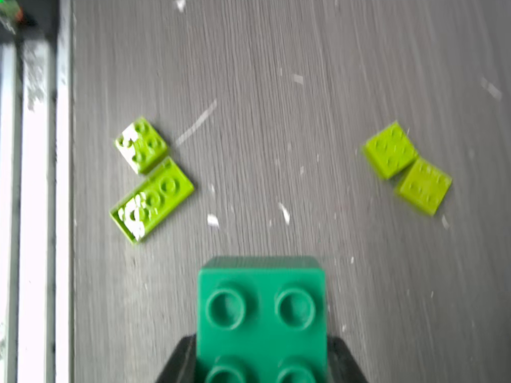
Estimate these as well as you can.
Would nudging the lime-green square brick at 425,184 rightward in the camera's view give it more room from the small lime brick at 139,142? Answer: Yes.
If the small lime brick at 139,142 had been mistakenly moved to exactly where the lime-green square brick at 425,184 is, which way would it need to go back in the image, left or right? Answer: Left.
